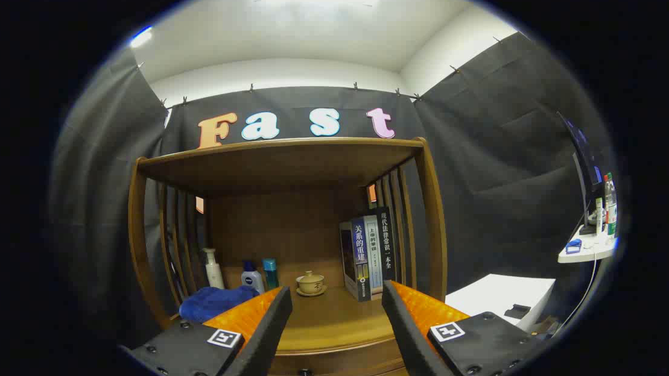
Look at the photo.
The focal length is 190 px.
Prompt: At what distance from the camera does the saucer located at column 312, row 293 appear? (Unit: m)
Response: 0.463 metres

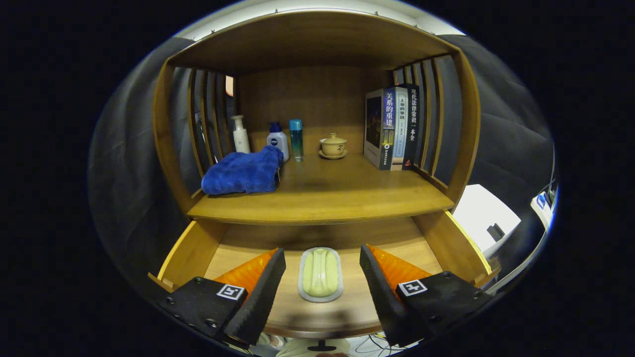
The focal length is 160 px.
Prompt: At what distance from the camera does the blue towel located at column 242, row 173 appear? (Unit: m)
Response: 0.279 metres

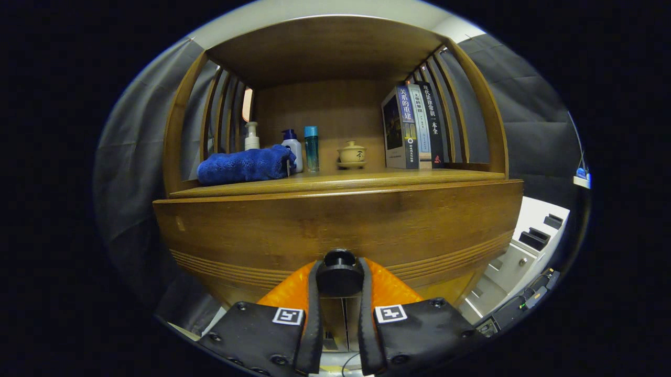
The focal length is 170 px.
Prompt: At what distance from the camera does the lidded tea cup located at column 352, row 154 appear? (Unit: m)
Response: 0.431 metres

